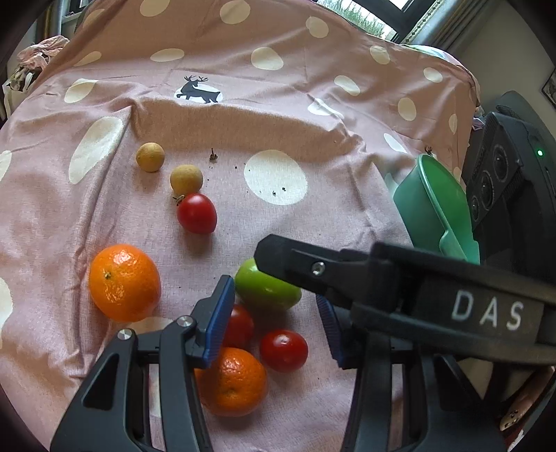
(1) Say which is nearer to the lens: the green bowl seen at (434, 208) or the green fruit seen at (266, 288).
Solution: the green fruit
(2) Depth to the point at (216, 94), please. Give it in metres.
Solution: about 0.243 metres
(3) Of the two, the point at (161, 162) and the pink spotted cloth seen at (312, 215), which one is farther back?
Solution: the pink spotted cloth seen at (312, 215)
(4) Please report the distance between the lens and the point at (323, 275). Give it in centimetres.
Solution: about 7.0 centimetres
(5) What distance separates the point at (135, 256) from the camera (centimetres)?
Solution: about 9.4 centimetres
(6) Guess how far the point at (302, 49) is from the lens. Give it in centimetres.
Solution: about 34.1 centimetres
